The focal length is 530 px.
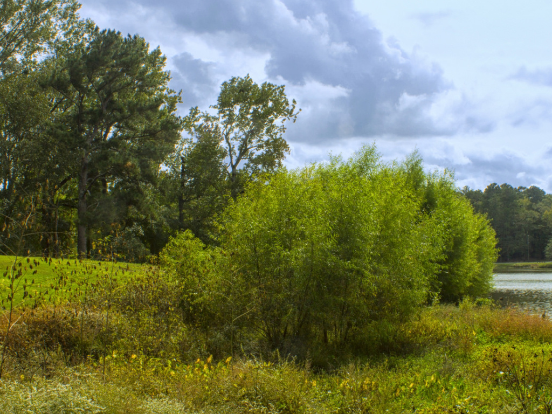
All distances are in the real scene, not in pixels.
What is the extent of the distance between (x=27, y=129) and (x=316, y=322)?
91.9 feet

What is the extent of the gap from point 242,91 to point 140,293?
29.3 m

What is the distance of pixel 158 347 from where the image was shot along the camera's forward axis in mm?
10400

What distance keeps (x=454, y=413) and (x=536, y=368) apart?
2983 mm

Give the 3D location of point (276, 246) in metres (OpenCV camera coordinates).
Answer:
(0.04, 0.95, 12.71)

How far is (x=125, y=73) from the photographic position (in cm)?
3330

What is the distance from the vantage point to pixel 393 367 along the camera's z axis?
12.1 metres

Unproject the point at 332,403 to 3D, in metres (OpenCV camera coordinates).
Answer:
(0.84, 2.85, 7.62)

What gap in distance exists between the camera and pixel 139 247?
32.1m

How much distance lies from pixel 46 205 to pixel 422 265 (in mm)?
12021

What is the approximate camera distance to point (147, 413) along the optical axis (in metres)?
5.59

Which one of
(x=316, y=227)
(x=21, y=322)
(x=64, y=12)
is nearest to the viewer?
(x=21, y=322)

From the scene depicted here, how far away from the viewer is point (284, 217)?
1333cm

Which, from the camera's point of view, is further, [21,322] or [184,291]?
[184,291]

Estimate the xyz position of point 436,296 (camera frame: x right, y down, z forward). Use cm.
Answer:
(554, 308, 1771)

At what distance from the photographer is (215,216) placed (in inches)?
807

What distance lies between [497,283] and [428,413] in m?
43.7

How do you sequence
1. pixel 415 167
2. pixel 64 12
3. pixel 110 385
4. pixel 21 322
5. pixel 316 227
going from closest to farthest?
pixel 110 385
pixel 21 322
pixel 316 227
pixel 415 167
pixel 64 12

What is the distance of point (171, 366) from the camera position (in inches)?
384

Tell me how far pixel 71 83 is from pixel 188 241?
21.8 metres

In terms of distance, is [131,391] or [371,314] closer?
[131,391]

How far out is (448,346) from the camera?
13775 millimetres

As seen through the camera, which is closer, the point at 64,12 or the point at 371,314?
the point at 371,314
